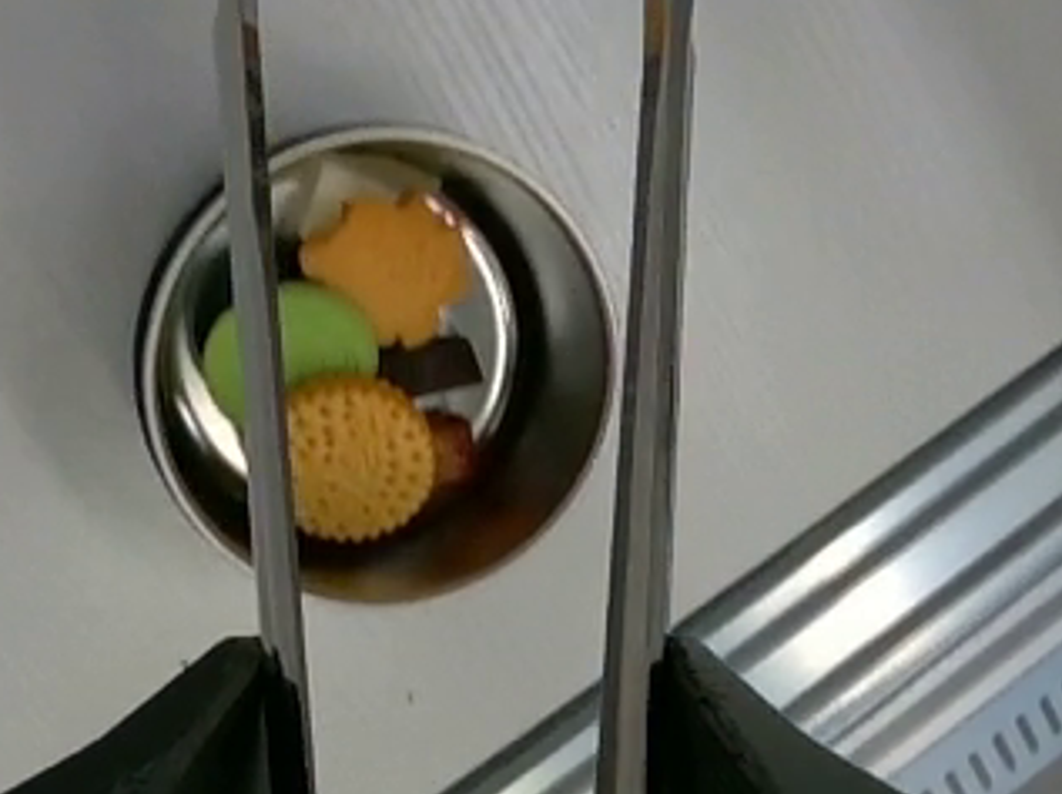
Does the yellow biscuit at pixel 360,440 measure less than 2 centimeters in width? (Y/N) N
In camera terms, the target is the bright green round biscuit at pixel 323,329: what left/right, up/down and forward/back move should the yellow biscuit at pixel 360,440 make to get there? Measure in cm. left 0.9 centimeters / up 2.8 centimeters / back 0.5 centimeters
